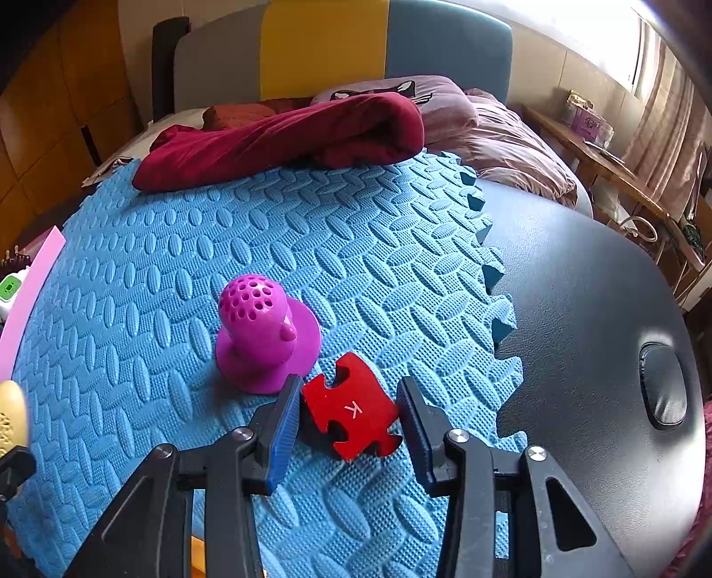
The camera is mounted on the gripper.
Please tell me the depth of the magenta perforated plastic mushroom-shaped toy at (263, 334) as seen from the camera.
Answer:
10.6 centimeters or so.
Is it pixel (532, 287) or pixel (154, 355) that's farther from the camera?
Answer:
Pixel (532, 287), by depth.
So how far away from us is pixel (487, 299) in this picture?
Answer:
The depth is 15.9 centimeters.
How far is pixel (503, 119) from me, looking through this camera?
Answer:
Approximately 35.8 centimeters.
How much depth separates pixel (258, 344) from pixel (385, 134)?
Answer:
Approximately 8.8 centimeters.
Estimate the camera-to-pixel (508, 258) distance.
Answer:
Estimated at 18.7 centimeters.
